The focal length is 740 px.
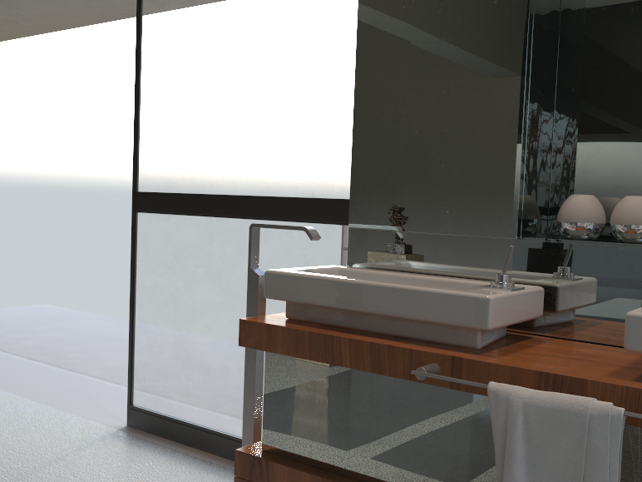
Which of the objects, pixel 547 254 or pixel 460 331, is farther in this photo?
pixel 547 254

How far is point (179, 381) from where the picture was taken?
28.6 feet

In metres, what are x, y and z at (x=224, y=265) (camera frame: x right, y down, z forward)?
(-0.72, 0.18, 5.59)

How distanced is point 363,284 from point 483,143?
586mm

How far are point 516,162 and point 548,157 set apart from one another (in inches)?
8.4

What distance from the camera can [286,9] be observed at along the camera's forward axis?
549 centimetres

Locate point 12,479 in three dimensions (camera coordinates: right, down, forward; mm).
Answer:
(-1142, 880, 2746)

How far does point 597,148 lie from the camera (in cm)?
223

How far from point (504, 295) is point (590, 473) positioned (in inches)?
19.5

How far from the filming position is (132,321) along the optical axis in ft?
11.1

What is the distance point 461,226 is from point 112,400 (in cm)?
236

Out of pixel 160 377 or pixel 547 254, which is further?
pixel 160 377

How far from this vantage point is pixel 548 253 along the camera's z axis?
6.90 ft

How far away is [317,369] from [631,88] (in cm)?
124

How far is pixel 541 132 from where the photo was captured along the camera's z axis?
2.24 meters

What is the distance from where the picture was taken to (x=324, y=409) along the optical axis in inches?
82.1

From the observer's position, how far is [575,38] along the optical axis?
7.44 ft

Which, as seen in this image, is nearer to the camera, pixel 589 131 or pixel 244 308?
pixel 589 131

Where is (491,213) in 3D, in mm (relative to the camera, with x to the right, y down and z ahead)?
(508, -82, 2192)

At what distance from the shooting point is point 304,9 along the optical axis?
544 cm

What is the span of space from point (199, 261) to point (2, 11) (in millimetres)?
2225

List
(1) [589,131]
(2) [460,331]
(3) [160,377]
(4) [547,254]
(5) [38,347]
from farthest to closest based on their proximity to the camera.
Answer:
(3) [160,377], (5) [38,347], (1) [589,131], (4) [547,254], (2) [460,331]

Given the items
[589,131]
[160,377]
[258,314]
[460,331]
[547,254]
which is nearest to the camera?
[460,331]
